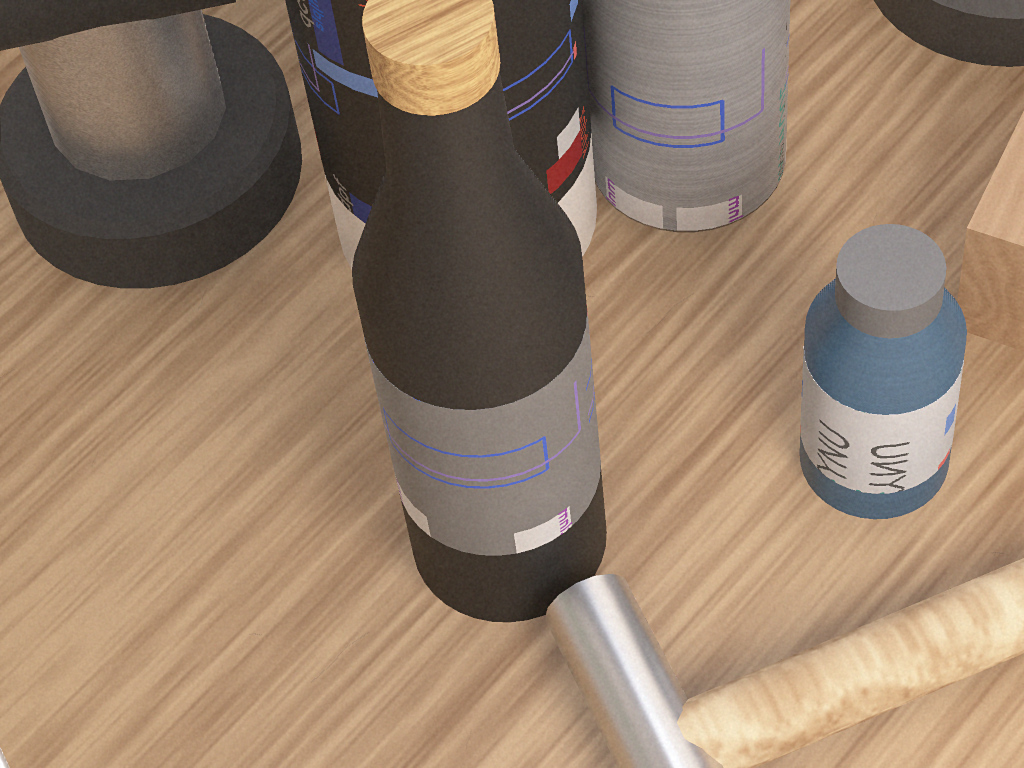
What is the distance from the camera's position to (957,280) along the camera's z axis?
0.761 meters

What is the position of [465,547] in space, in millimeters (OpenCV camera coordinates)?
(-13, 47, 669)

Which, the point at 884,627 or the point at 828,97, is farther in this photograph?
the point at 828,97

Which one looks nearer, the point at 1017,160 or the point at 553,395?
the point at 553,395

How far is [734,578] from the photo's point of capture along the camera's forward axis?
706 mm

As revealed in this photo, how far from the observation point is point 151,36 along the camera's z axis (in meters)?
0.720

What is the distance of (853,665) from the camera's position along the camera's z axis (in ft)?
2.159

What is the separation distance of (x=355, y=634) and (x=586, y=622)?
3.00 inches

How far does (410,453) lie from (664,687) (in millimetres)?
99

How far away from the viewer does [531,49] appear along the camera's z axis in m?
0.679

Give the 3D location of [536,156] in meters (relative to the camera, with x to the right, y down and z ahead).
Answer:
(0.007, -0.069, 0.715)

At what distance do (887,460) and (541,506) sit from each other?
10.7 centimetres

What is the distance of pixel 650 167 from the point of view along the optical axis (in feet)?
2.468

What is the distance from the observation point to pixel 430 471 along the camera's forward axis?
0.641 m

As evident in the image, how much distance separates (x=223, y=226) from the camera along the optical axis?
0.769 metres

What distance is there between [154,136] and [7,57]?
12.5 centimetres

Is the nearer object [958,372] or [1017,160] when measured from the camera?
[958,372]
